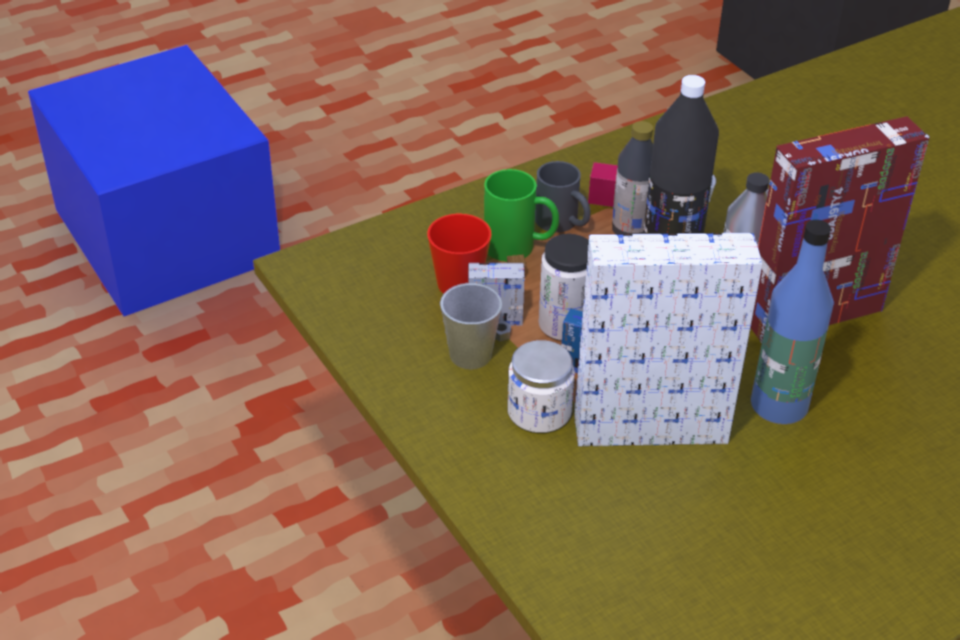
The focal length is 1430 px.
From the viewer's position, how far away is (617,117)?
12.135 ft

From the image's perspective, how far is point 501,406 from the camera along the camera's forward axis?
1.903 m

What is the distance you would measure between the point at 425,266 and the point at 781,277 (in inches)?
20.54

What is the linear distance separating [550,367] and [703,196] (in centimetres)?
37.6

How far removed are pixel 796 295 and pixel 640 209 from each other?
1.375ft

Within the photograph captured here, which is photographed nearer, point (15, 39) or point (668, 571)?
point (668, 571)

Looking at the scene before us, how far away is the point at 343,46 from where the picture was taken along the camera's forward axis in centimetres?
393.4

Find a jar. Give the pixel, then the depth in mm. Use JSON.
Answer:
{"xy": [540, 386], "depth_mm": 1810}

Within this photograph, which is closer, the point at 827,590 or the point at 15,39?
the point at 827,590

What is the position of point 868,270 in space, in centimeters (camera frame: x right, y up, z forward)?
(53.7, 6.8, 198.0)

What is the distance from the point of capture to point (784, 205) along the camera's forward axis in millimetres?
1847

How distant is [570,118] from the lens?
369.3 centimetres

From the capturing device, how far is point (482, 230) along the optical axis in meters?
2.047

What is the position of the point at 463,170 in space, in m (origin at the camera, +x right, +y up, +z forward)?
(-0.041, 0.368, 3.522)

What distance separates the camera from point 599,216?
2.205m

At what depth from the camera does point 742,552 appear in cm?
172.8

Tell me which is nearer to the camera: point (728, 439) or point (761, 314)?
point (728, 439)

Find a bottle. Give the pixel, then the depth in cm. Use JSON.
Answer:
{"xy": [795, 333], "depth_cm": 177.8}

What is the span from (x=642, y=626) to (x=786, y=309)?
0.429 meters
